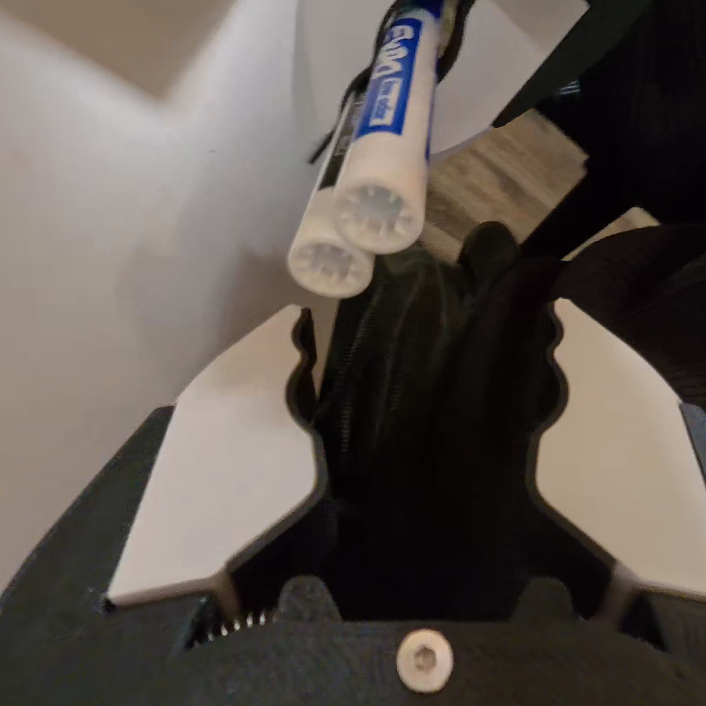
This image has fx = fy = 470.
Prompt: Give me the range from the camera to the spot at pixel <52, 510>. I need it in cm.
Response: 12.9 centimetres.

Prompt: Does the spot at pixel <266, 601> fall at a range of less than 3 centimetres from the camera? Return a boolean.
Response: False

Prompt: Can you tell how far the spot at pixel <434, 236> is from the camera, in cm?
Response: 138.4 centimetres.

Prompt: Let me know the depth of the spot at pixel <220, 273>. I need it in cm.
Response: 17.4 centimetres.

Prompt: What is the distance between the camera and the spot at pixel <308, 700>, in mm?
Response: 49 millimetres.

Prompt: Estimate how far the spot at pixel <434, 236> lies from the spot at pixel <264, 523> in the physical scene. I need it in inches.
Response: 54.8 inches.

